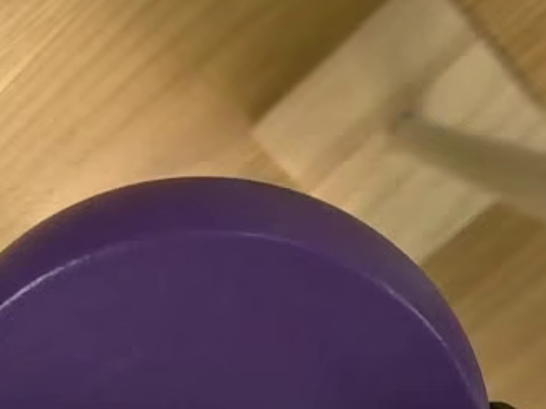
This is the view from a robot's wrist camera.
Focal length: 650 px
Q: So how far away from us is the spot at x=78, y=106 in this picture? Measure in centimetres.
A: 24.9
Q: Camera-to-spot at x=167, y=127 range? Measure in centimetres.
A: 25.6
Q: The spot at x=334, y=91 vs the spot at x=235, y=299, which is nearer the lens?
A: spot at x=235, y=299
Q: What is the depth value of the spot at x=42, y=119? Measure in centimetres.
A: 24.9
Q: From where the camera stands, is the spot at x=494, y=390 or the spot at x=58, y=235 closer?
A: spot at x=58, y=235
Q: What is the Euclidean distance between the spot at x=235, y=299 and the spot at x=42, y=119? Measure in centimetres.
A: 20.2
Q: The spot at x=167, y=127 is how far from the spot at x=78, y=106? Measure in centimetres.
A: 3.6
